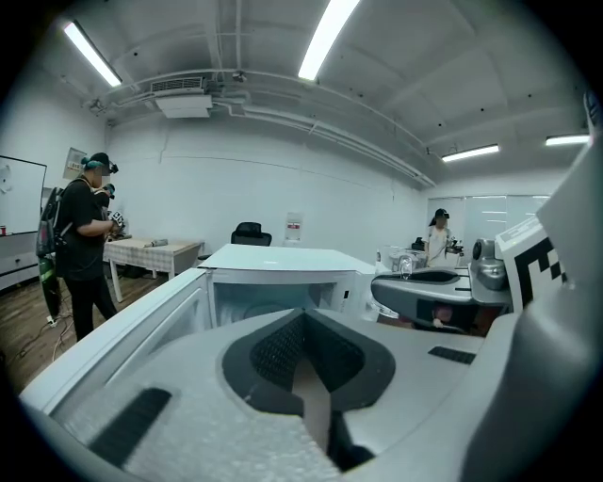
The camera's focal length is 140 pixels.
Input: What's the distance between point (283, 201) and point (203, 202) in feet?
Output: 4.5 ft
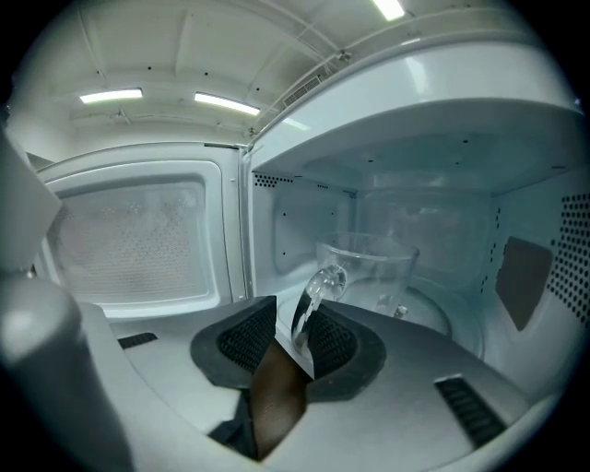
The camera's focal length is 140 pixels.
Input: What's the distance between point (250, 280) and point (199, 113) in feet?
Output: 13.4 ft
